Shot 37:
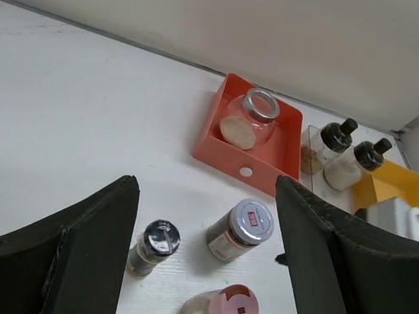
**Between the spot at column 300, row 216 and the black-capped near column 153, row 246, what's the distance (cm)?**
roughly 27.2 centimeters

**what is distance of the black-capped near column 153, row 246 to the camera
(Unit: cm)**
roughly 35.0 centimeters

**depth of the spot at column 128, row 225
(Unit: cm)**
roughly 13.5 centimeters

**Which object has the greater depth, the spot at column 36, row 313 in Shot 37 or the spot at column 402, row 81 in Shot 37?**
the spot at column 402, row 81 in Shot 37

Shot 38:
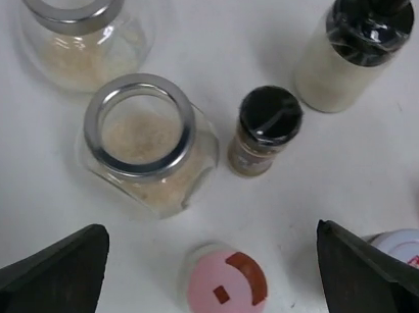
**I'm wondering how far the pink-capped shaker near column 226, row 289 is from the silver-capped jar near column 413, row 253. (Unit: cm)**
roughly 12.1 centimeters

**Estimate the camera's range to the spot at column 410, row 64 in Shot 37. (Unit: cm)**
roughly 75.7 centimeters

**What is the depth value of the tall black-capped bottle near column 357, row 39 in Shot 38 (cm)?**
roughly 27.1 centimeters

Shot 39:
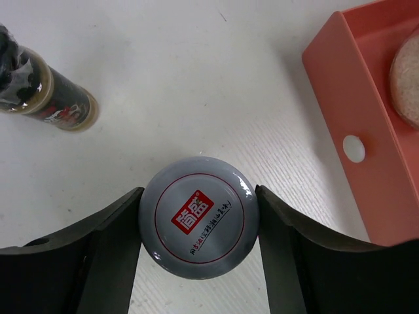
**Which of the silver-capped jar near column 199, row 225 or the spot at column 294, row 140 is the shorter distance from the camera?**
the silver-capped jar near column 199, row 225

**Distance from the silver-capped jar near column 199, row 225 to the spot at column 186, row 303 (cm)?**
roughly 12.9 centimeters

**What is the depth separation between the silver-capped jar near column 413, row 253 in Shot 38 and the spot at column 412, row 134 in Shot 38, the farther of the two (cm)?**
roughly 12.5 centimeters

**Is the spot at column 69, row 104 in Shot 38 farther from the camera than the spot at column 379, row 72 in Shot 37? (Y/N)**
N

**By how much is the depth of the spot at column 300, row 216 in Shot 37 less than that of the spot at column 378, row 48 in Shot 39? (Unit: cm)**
12.5 centimeters

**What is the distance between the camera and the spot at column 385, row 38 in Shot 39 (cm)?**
roughly 23.0 centimeters

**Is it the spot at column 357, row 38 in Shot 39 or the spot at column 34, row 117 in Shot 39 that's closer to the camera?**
the spot at column 34, row 117 in Shot 39

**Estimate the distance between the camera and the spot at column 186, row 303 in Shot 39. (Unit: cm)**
roughly 21.6 centimeters

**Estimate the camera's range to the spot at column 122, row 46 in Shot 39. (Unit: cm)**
roughly 22.7 centimeters

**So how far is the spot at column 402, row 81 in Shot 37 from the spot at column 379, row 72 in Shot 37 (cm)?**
roughly 8.1 centimeters

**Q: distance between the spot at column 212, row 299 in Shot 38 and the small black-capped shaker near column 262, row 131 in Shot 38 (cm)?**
roughly 10.4 centimeters

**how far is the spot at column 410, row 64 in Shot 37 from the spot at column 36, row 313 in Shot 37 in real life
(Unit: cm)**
roughly 89.8 centimeters

